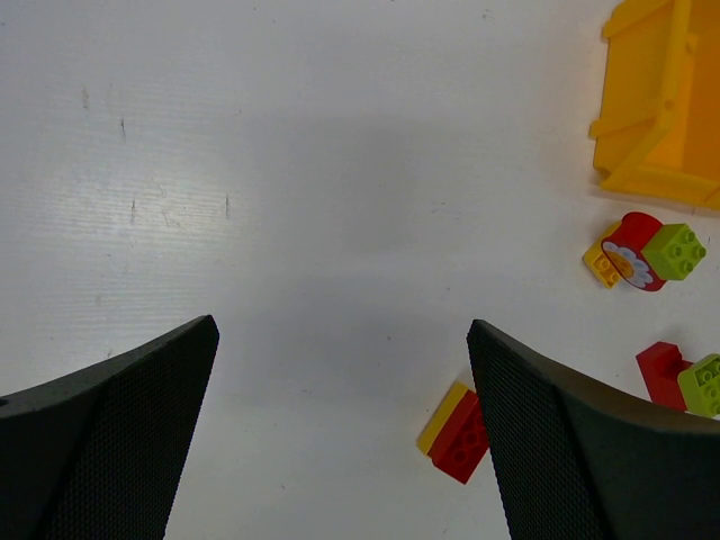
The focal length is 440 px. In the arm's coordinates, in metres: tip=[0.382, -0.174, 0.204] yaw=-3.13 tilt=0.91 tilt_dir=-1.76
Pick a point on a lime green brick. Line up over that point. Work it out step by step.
Lime green brick: at (673, 252)
Spot straight below the gripper: (289, 296)
Offset right in the image ≈ 0.278 m
Offset up in the image ≈ 0.036 m
Image right, in the arm's axes = (cos(yaw), sin(yaw)) = (cos(-3.13), sin(-3.13)) = (-1.000, -0.012)
Image up, in the arm's axes = (-sin(yaw), cos(yaw)) = (0.012, -1.000)
Move = offset right * image right + offset up * image up = 0.278 * (-1.000, -0.012) + 0.036 * (0.012, -1.000) = (-0.278, -0.039) m
New position = tip + move = (0.382, -0.174) + (-0.278, -0.039) = (0.104, -0.213) m
Distance to move = sqrt((-0.278)^2 + (-0.039)^2) = 0.281 m
Lined up already (within 0.02 m)? 0.281 >= 0.02, so no
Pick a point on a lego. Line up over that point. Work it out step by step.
Lego: at (458, 388)
Spot straight below the gripper: (289, 296)
Offset right in the image ≈ 0.138 m
Offset up in the image ≈ -0.076 m
Image right, in the arm's axes = (cos(yaw), sin(yaw)) = (cos(-3.13), sin(-3.13)) = (-1.000, -0.012)
Image up, in the arm's axes = (-sin(yaw), cos(yaw)) = (0.012, -1.000)
Move = offset right * image right + offset up * image up = 0.138 * (-1.000, -0.012) + (-0.076) * (0.012, -1.000) = (-0.139, 0.074) m
New position = tip + move = (0.382, -0.174) + (-0.139, 0.074) = (0.243, -0.100) m
Distance to move = sqrt((-0.139)^2 + 0.074^2) = 0.157 m
Lined up already (within 0.02 m)? 0.157 >= 0.02, so no
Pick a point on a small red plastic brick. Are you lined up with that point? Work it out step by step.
Small red plastic brick: at (660, 362)
Spot straight below the gripper: (289, 296)
Offset right in the image ≈ 0.340 m
Offset up in the image ≈ -0.062 m
Image right, in the arm's axes = (cos(yaw), sin(yaw)) = (cos(-3.13), sin(-3.13)) = (-1.000, -0.012)
Image up, in the arm's axes = (-sin(yaw), cos(yaw)) = (0.012, -1.000)
Move = offset right * image right + offset up * image up = 0.340 * (-1.000, -0.012) + (-0.062) * (0.012, -1.000) = (-0.341, 0.058) m
New position = tip + move = (0.382, -0.174) + (-0.341, 0.058) = (0.041, -0.116) m
Distance to move = sqrt((-0.341)^2 + 0.058^2) = 0.346 m
Lined up (within 0.02 m)? 0.346 >= 0.02, so no
